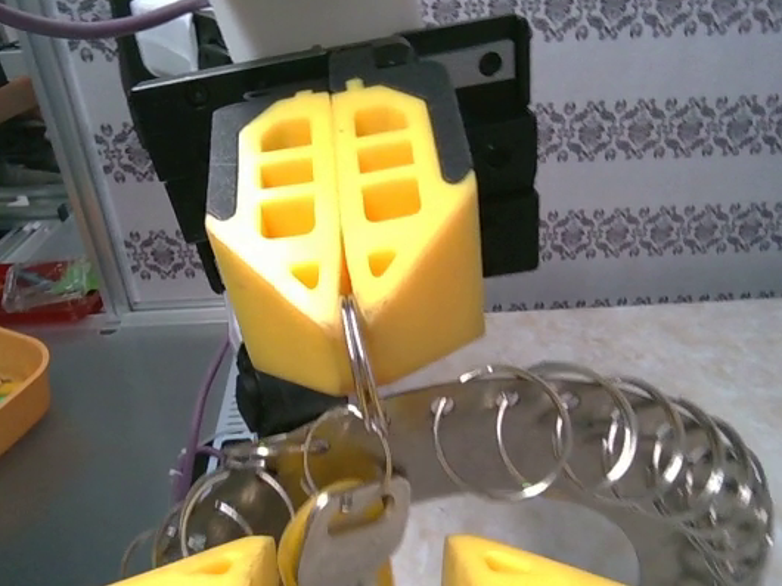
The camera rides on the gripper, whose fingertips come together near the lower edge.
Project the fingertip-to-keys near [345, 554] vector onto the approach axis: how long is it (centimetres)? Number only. 0.7
